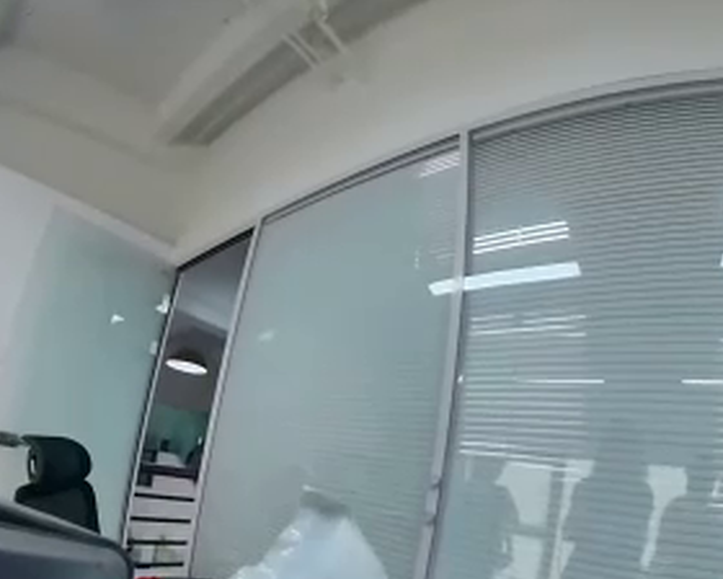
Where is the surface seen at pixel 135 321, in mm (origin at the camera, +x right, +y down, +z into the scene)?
(-1394, 133, 2201)

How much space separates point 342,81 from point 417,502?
210.5 centimetres

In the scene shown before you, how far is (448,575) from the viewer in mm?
761

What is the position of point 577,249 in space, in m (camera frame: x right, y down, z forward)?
(0.556, -0.127, 1.001)

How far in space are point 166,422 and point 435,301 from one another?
183.0 cm

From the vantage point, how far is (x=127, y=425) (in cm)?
198.7

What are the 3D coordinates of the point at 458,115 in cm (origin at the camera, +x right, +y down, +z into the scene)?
(36.3, -66.3, 150.4)

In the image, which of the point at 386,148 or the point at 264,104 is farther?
the point at 264,104

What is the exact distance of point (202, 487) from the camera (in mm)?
1415

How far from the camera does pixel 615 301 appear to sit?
0.88 m

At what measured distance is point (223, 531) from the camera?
4.055ft

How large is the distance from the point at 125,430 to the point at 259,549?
1391 millimetres

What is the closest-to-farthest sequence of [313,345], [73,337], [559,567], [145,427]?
[559,567] < [313,345] < [73,337] < [145,427]

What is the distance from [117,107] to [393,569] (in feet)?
10.43

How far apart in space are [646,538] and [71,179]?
10.032 ft

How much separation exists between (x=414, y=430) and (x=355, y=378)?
28.1 cm

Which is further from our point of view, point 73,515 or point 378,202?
point 378,202

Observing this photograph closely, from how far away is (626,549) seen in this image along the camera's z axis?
60.3 cm

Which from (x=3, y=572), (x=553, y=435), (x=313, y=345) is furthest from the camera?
(x=313, y=345)

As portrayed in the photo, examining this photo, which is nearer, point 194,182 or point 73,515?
point 73,515

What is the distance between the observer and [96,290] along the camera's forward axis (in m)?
2.04

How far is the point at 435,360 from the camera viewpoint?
3.552ft

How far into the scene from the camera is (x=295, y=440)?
123.6cm
